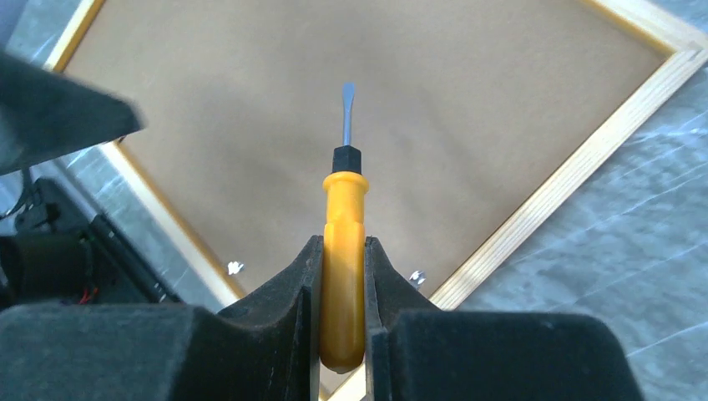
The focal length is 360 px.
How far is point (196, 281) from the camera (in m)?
0.32
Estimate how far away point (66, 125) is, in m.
0.16
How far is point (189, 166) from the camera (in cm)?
31.0
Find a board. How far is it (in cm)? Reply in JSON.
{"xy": [467, 109], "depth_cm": 23.7}
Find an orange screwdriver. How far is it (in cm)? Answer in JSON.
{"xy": [344, 226], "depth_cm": 13.2}
